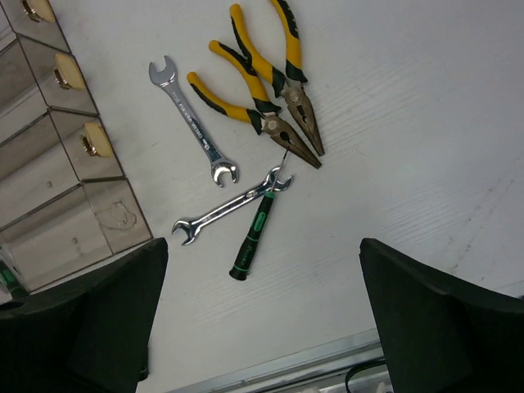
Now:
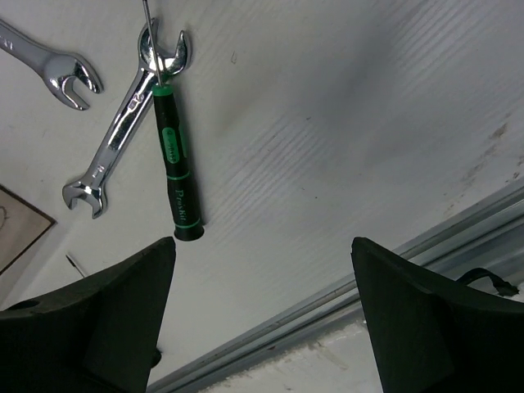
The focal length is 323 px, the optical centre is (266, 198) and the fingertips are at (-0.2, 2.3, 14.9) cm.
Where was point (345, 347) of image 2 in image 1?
out of view
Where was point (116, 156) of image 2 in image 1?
[221, 216]
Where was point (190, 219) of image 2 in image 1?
[245, 266]
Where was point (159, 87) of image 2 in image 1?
[269, 193]
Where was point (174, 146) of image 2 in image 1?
[261, 223]
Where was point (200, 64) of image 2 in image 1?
[291, 191]
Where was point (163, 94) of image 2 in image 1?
[269, 196]
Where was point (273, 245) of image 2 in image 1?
[282, 305]
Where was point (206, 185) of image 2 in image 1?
[262, 251]
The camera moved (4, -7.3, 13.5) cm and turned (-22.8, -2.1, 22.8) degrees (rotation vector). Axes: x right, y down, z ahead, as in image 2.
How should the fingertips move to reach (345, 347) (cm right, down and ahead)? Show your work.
Same point in image 1: out of view, so can't triangulate
Depth by eye: about 25.8 cm
Right of the camera = (x - centre x) * depth / focal length = (345 - 266) * 25.8 / 323 = 6.3 cm
Down from the camera = (y - centre y) * depth / focal length = (347 - 198) * 25.8 / 323 = 11.9 cm
Offset = (right, down, depth) - fingertips = (6.3, 11.9, 25.8) - (-0.2, 2.3, 14.9) = (6.5, 9.6, 10.9) cm
Between the fingers? no
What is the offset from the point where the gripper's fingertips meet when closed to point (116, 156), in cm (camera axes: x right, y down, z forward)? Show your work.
Same point in image 1: (221, 216)
Lens distortion: small
Without the rotation = (221, 216) rotated by (22.8, 2.1, -22.8) degrees = (216, 102)
Disparity in x = 216 - 116 = 100 px
Pixels from centre = 216 - 266 = -50 px
Depth = (focal length * move right - pixels from centre * move ahead) / disparity = (323 * 4 - (-50) * 13.5) / 100 = (1292 - (-675)) / 100 = 1967 / 100 = 19.7 cm
Right of the camera = (x - centre x) * depth / focal length = (116 - 266) * 19.7 / 323 = -9.1 cm
Down from the camera = (y - centre y) * depth / focal length = (156 - 198) * 19.7 / 323 = -2.6 cm
Offset = (right, down, depth) - fingertips = (-9.1, -2.6, 19.7) - (-0.2, 2.3, 14.9) = (-8.9, -4.9, 4.8) cm
Between the fingers? no
